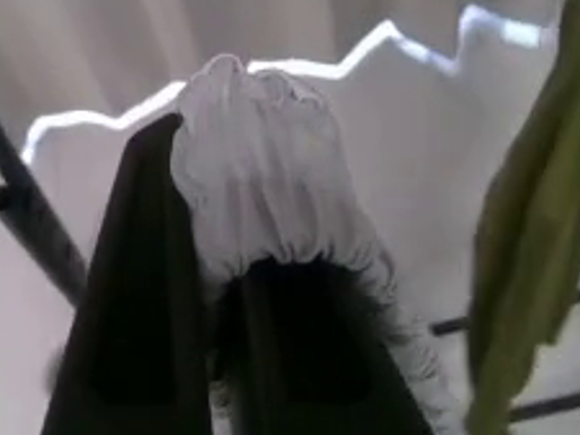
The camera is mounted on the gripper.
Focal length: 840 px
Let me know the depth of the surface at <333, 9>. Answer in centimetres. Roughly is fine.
147 centimetres
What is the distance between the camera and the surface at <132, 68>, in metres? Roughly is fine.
1.48 metres
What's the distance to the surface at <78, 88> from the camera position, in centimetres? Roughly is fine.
148 centimetres
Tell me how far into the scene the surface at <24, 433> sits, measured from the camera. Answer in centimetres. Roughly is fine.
127 centimetres
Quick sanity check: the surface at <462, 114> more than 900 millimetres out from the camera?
yes
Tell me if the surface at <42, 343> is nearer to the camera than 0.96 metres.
no
